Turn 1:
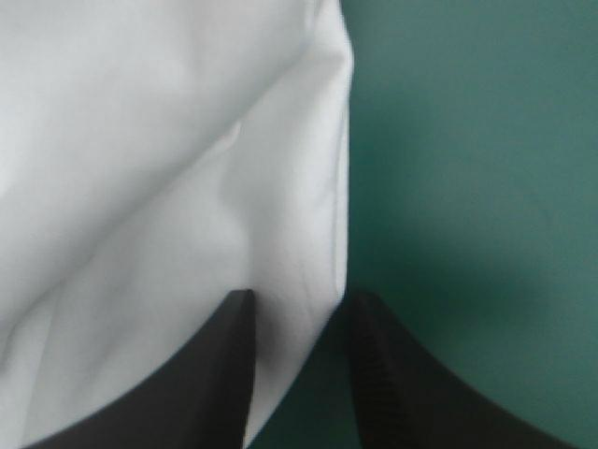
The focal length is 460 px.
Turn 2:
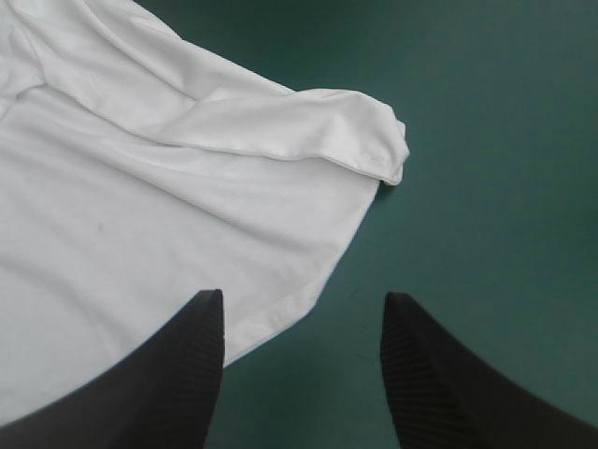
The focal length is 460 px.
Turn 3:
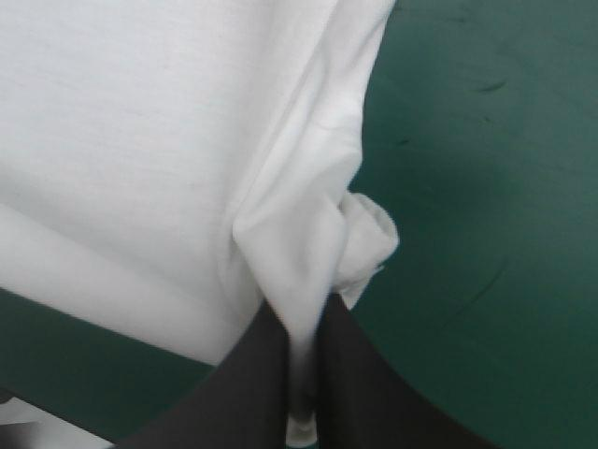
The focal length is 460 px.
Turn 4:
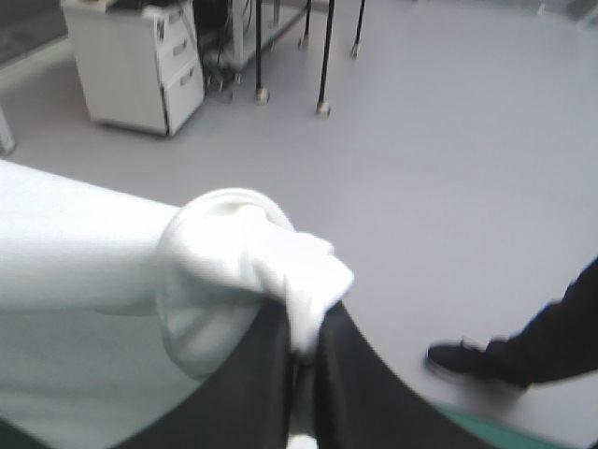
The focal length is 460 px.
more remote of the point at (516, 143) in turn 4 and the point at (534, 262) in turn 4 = The point at (516, 143) in turn 4
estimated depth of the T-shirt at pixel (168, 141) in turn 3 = 0.164 m
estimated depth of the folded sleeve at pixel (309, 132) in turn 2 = 0.380 m
